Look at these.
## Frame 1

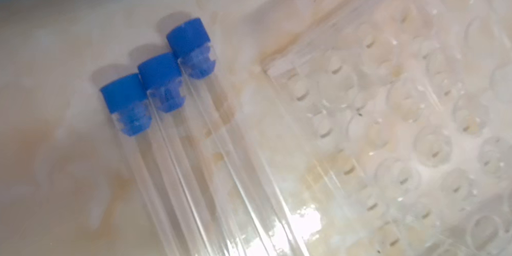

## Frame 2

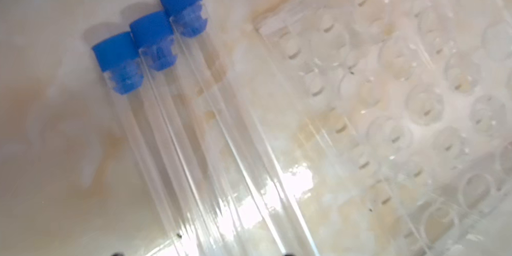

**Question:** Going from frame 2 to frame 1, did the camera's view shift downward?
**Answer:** no

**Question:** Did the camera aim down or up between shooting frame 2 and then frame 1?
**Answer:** up

